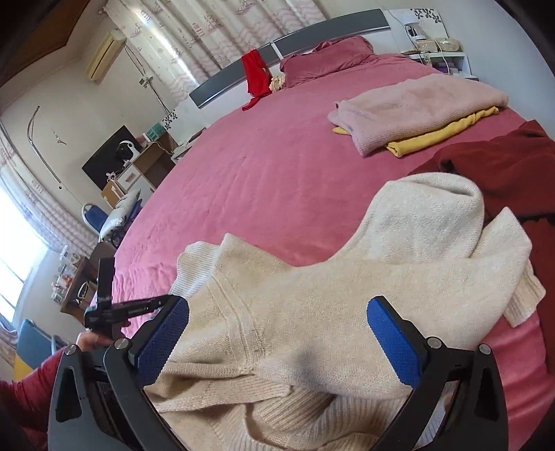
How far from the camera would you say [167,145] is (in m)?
2.343

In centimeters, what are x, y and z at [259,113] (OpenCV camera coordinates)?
(-9.8, -69.5, 110.3)

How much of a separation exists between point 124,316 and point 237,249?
0.671 feet

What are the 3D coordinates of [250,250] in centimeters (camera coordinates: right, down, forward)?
(-4.0, 2.5, 31.8)

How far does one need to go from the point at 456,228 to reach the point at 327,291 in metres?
0.151

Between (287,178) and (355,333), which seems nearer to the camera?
(355,333)

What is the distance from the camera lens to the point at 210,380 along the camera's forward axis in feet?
0.592

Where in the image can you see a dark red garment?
(503, 167)

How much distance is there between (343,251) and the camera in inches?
10.51

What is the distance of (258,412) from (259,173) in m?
0.507

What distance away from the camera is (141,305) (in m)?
0.268

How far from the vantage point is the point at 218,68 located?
1.575 metres

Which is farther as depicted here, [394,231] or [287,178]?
[287,178]

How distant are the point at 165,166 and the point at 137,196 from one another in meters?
0.844

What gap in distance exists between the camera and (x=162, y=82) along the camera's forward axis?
1.748 m

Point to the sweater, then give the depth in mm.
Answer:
(312, 295), 221 mm

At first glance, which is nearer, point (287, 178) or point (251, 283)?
point (251, 283)

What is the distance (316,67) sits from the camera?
4.050 feet

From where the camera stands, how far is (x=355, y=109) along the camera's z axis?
39.5 cm
